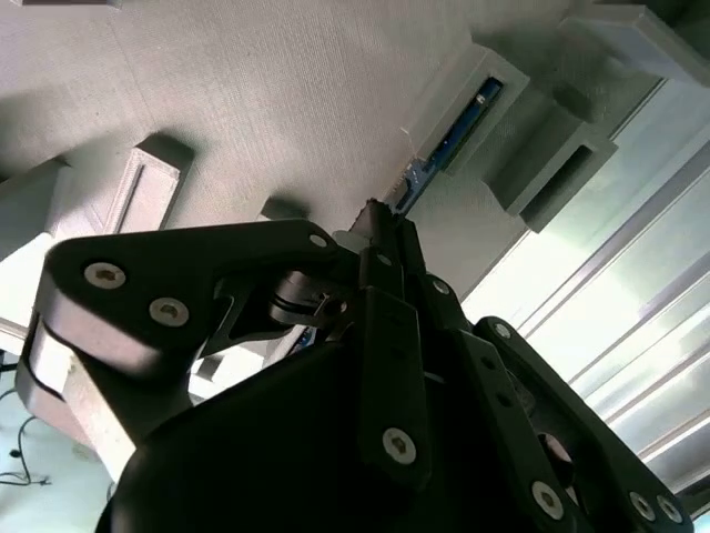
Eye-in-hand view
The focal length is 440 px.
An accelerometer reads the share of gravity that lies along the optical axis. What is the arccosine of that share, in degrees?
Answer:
33
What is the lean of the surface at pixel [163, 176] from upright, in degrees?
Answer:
84
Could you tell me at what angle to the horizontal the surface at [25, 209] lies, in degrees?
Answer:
89
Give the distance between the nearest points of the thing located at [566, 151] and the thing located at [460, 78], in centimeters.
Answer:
1.8
